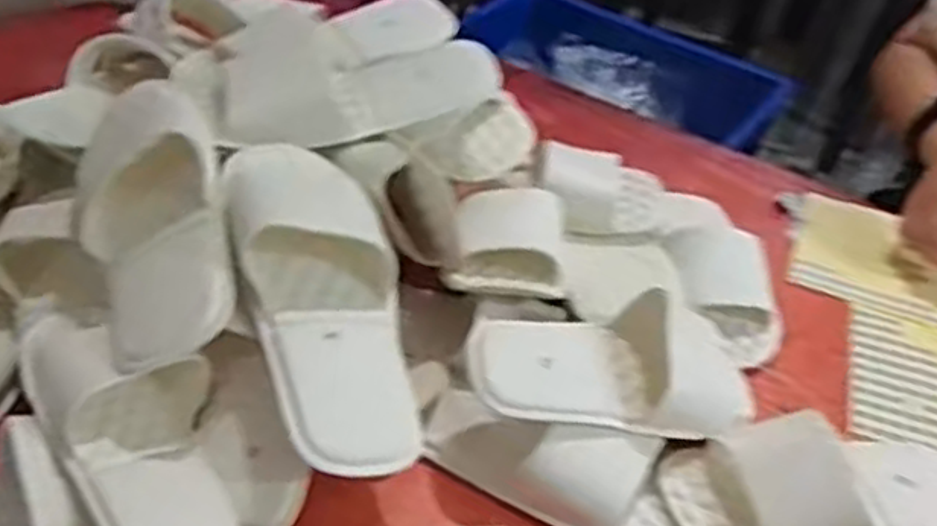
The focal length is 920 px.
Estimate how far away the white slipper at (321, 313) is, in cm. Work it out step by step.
Edges: (293, 147), (361, 479)
Real size across the view ≈ 23.0 cm
Apparent size = √((361 - 293)² + (479 - 147)²) = 339 px
Depth = focal length · real size / apparent size = 920 · 23.0 / 339 = 62.4 cm
